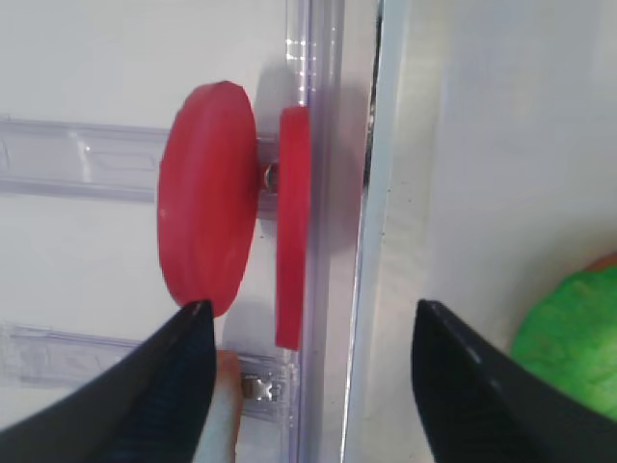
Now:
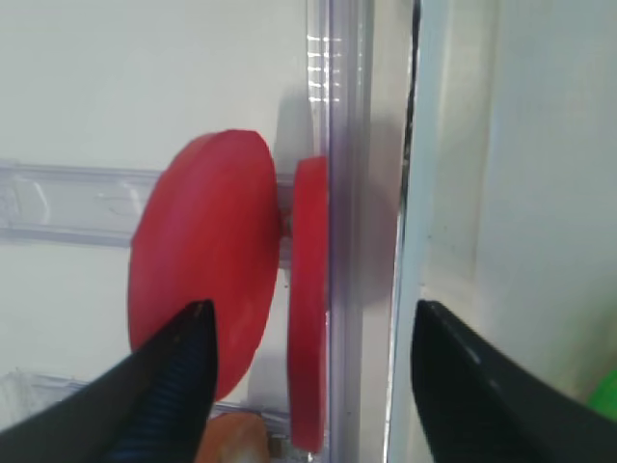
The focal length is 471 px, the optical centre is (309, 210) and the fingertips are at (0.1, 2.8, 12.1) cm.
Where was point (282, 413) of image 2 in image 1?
[253, 355]
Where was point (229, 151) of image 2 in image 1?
[225, 102]
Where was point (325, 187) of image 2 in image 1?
[307, 135]
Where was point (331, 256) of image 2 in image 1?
[311, 201]
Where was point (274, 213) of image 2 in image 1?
[254, 166]
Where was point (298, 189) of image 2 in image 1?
[283, 135]
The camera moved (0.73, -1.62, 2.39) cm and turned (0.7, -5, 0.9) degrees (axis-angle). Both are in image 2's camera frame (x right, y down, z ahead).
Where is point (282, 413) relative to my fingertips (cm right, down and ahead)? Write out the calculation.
In image 1: (253, 355)
Lens distortion: small
Corrected for the turn = (253, 355) rotated by (-0.7, 5, -0.9) degrees = (297, 361)
Parallax in y = 361 - 413 = -52 px
Pixels from centre = 361 - 210 = 151 px
Depth = (focal length * move down - pixels from centre * move ahead) / parallax = (471 * (-1.62) - 151 * 2.39) / (-52) = (-763.02 - 360.89) / (-52) = -1123.91 / (-52) = 21.6 cm
Right of the camera = (x - centre x) * depth / focal length = (282 - 309) * 21.6 / 471 = -1.2 cm
Down from the camera = (y - centre y) * depth / focal length = (413 - 210) * 21.6 / 471 = 9.3 cm
Offset = (right, down, depth) - fingertips = (-1.2, 9.3, 21.6) - (0.1, 2.8, 12.1) = (-1.3, 6.5, 9.5) cm
Between the fingers? no
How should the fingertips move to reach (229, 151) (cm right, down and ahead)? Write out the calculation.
In image 1: (225, 102)
Lens distortion: small
Corrected for the turn = (225, 102) rotated by (-0.7, 5, -0.9) degrees = (265, 110)
Parallax in y = 110 - 151 = -41 px
Pixels from centre = 110 - 210 = -100 px
Depth = (focal length * move down - pixels from centre * move ahead) / parallax = (471 * (-1.62) - (-100) * 2.39) / (-41) = (-763.02 - (-239)) / (-41) = -524.02 / (-41) = 12.8 cm
Right of the camera = (x - centre x) * depth / focal length = (229 - 309) * 12.8 / 471 = -2.2 cm
Down from the camera = (y - centre y) * depth / focal length = (151 - 210) * 12.8 / 471 = -1.6 cm
Offset = (right, down, depth) - fingertips = (-2.2, -1.6, 12.8) - (0.1, 2.8, 12.1) = (-2.3, -4.4, 0.7) cm
Between the fingers? no
